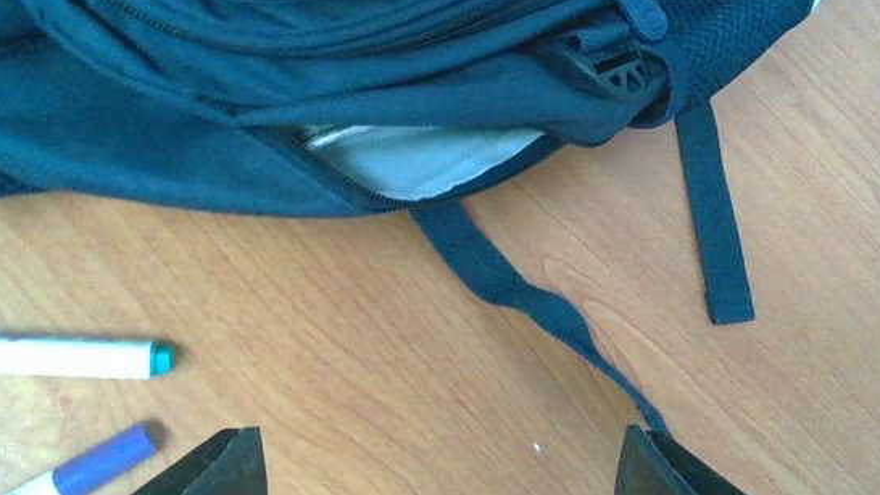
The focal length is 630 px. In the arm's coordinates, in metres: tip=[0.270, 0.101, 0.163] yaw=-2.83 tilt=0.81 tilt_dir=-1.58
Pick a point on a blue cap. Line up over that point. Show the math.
Blue cap: at (84, 473)
Spot straight below the gripper: (313, 445)
Error right in the picture ≈ -0.075 m
Error up in the picture ≈ -0.010 m
Picture right, in the arm's axes = (cos(yaw), sin(yaw)) = (cos(-2.83), sin(-2.83)) = (-0.952, -0.307)
Picture up, in the arm's axes = (-sin(yaw), cos(yaw)) = (0.307, -0.952)
Move = error right · picture right + error up · picture up = -0.075 · (-0.952, -0.307) + (-0.010) · (0.307, -0.952) = (0.068, 0.033) m
New position = tip + move = (0.270, 0.101) + (0.068, 0.033) = (0.338, 0.134) m
Distance to move = √(0.068² + 0.033²) = 0.076 m
Lined up to begin with (within 0.02 m)? 0.076 ≥ 0.02, so no
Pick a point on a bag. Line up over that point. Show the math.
Bag: at (281, 33)
Spot straight below the gripper: (313, 445)
Error right in the picture ≈ -0.028 m
Error up in the picture ≈ 0.116 m
Picture right, in the arm's axes = (cos(yaw), sin(yaw)) = (cos(-2.83), sin(-2.83)) = (-0.952, -0.307)
Picture up, in the arm's axes = (-sin(yaw), cos(yaw)) = (0.307, -0.952)
Move = error right · picture right + error up · picture up = -0.028 · (-0.952, -0.307) + 0.116 · (0.307, -0.952) = (0.062, -0.102) m
New position = tip + move = (0.270, 0.101) + (0.062, -0.102) = (0.332, -0.001) m
Distance to move = √(0.062² + (-0.102)²) = 0.119 m
Lined up to begin with (within 0.02 m)? 0.119 ≥ 0.02, so no
